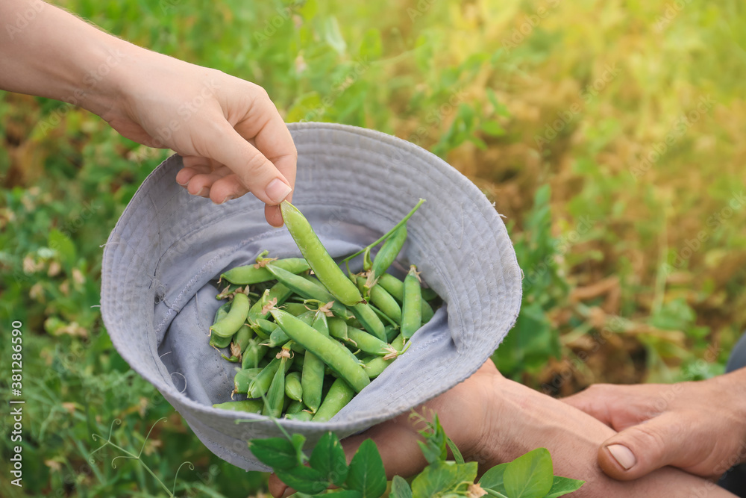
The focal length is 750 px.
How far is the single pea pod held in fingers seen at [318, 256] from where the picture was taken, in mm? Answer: 489
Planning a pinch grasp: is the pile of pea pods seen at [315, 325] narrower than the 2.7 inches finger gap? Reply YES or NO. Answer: NO
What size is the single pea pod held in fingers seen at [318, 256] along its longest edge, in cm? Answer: 8.1
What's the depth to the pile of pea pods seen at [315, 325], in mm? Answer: 486
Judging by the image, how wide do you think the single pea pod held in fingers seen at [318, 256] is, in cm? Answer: 1.4
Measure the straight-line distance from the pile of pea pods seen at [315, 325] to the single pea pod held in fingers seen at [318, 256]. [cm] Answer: 4.4
